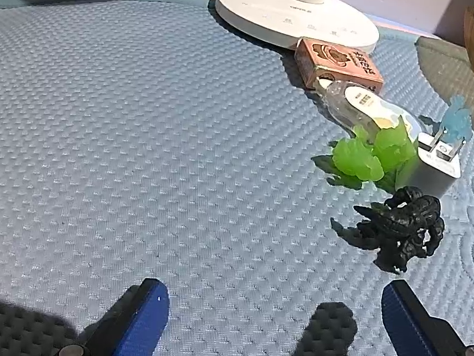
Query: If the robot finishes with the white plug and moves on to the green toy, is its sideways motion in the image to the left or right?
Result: left
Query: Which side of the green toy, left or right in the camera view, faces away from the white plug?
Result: left
